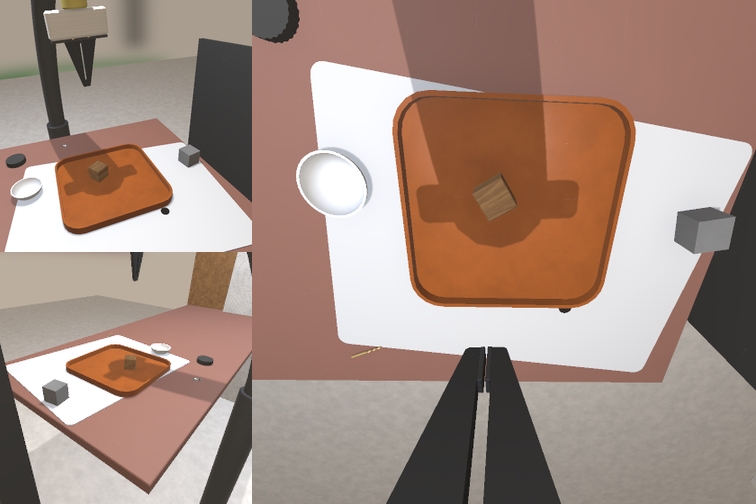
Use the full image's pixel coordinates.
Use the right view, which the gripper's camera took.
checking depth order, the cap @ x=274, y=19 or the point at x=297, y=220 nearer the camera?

the cap @ x=274, y=19

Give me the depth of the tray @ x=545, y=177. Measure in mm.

366 mm

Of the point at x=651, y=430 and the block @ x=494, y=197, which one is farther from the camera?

the point at x=651, y=430

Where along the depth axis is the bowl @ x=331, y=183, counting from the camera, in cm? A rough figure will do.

36 cm

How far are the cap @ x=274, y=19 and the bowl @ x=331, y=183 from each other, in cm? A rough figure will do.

17 cm

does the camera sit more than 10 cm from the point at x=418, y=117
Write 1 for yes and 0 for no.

1

